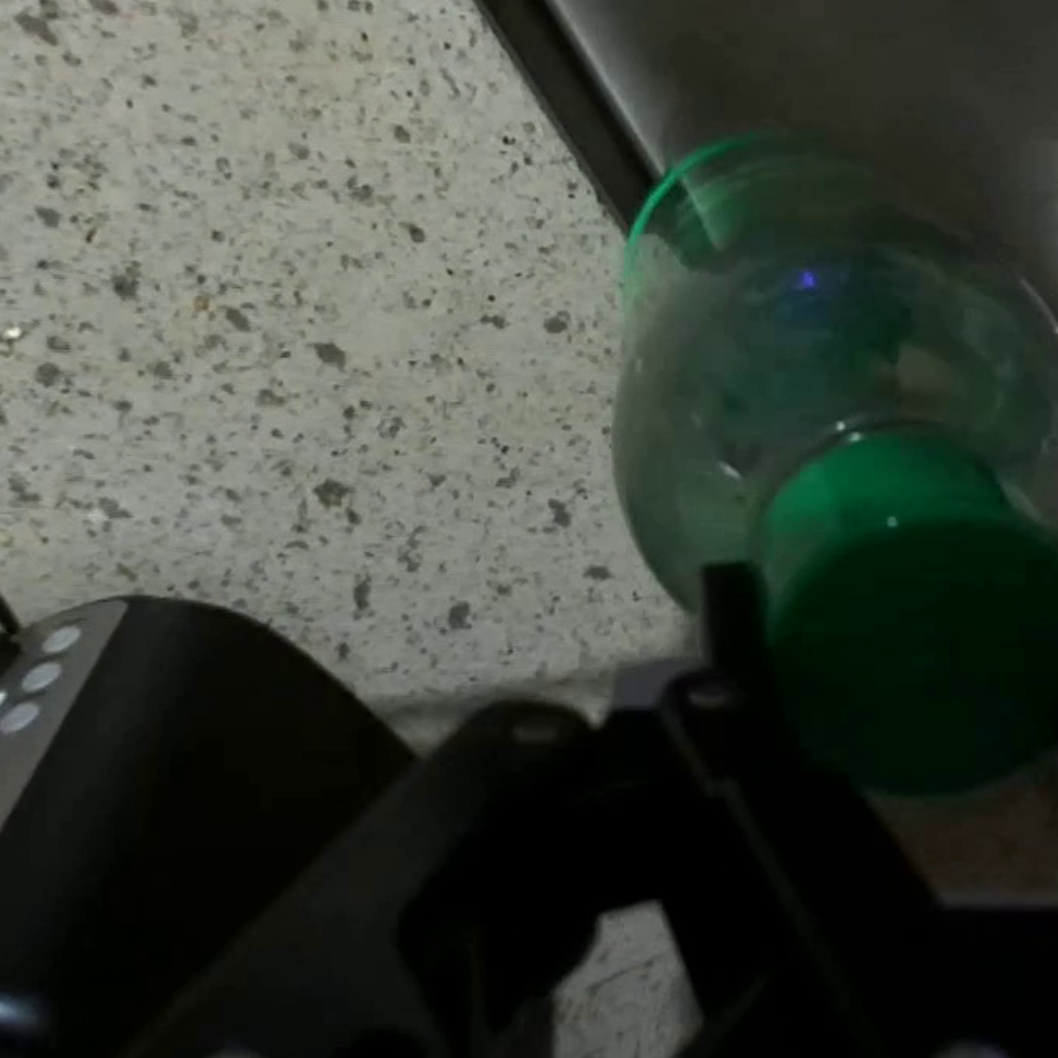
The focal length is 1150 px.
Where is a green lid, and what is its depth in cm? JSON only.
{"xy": [934, 597], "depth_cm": 13.7}
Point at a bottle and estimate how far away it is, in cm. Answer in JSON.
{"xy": [851, 397], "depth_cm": 17.1}
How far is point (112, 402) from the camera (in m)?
0.41
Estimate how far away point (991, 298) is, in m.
0.19
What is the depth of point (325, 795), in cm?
43.0
